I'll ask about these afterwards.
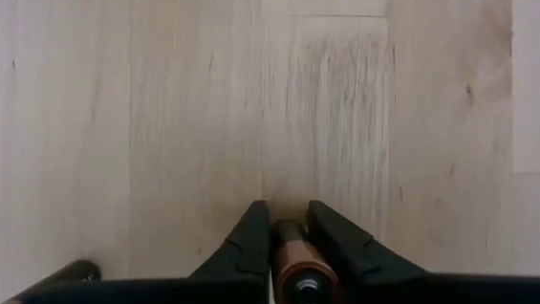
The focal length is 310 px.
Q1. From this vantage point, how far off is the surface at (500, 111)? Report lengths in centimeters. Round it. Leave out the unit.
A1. 12

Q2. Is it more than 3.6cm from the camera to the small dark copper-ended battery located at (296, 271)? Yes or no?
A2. Yes.

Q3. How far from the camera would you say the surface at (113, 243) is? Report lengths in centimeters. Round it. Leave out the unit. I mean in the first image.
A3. 11

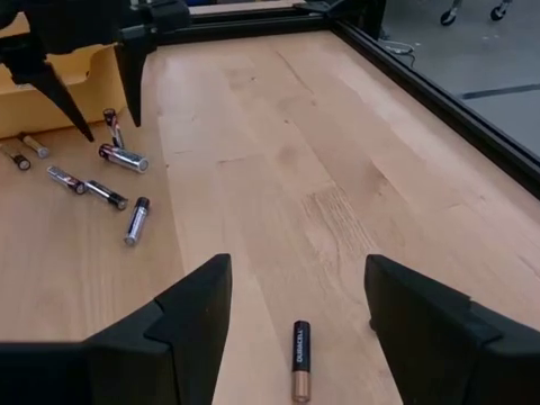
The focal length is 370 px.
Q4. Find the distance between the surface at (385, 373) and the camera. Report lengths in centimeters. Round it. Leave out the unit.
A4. 20

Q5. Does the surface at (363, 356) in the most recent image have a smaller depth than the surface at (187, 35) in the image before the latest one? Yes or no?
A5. No.

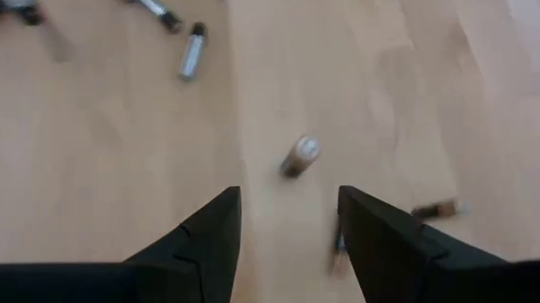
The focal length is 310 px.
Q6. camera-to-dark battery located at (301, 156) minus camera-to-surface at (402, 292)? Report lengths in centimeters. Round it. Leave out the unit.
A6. 10

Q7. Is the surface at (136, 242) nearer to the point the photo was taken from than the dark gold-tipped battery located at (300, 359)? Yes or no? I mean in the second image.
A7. No.

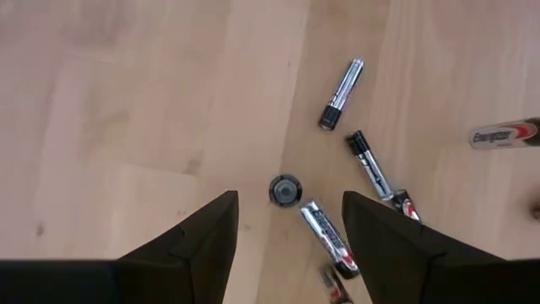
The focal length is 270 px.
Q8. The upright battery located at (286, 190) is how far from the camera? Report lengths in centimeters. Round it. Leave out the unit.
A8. 15

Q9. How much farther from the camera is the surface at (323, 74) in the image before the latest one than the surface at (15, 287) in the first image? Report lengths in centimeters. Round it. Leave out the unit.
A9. 13

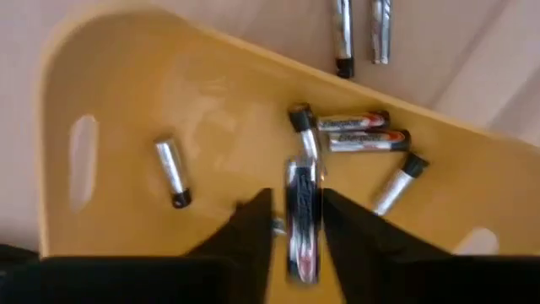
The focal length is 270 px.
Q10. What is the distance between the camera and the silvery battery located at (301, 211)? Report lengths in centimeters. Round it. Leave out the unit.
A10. 10

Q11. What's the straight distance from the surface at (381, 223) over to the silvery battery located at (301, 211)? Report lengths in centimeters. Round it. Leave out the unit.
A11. 3

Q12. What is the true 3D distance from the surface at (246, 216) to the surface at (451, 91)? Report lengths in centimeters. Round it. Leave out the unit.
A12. 15

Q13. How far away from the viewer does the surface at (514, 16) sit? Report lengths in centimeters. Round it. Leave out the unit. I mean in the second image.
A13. 365

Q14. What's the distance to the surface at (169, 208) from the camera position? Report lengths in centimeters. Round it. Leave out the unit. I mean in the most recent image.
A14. 18

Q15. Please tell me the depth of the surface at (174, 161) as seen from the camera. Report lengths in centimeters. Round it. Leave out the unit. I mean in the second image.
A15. 35

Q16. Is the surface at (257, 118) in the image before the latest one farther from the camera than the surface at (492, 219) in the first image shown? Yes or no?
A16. Yes.

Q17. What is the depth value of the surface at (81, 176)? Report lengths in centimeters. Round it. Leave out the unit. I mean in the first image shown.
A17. 11

